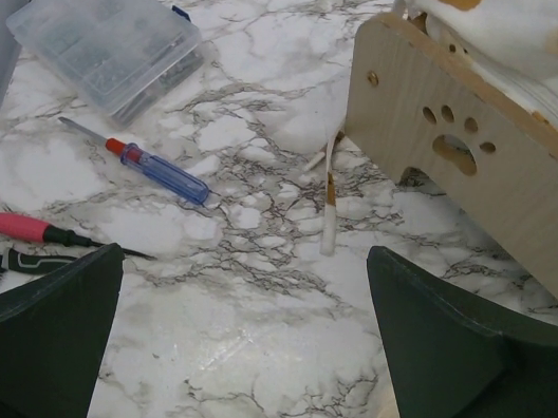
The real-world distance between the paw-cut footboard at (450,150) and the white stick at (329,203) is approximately 12 centimetres.
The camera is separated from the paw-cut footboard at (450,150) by 29 centimetres.
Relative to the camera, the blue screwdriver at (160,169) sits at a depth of 39 centimetres.
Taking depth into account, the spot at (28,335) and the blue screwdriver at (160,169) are 31 centimetres apart.
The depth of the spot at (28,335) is 9 centimetres.
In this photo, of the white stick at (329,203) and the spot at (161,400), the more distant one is the white stick at (329,203).
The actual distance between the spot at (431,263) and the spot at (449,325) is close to 28 centimetres.
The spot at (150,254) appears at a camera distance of 37 centimetres.
